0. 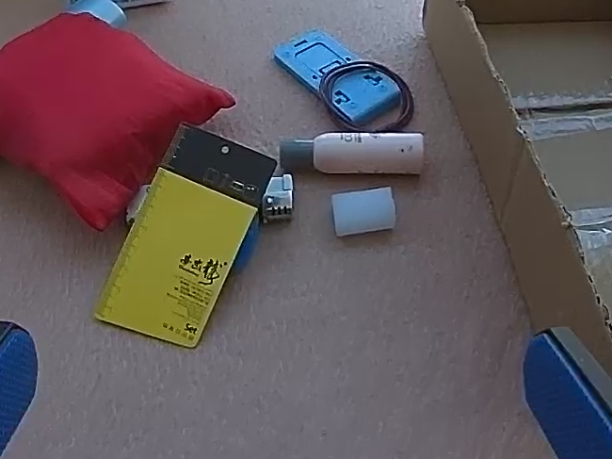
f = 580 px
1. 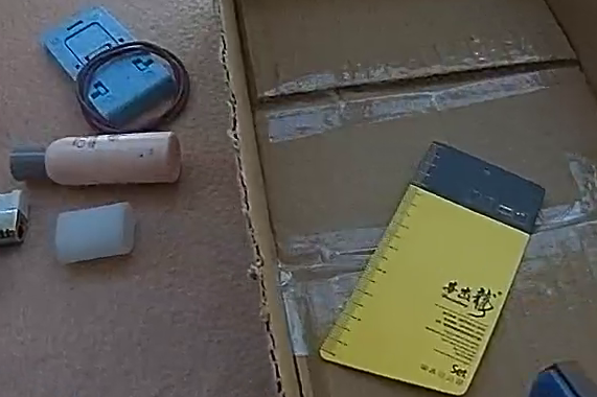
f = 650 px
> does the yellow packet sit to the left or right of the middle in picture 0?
left
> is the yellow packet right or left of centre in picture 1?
right
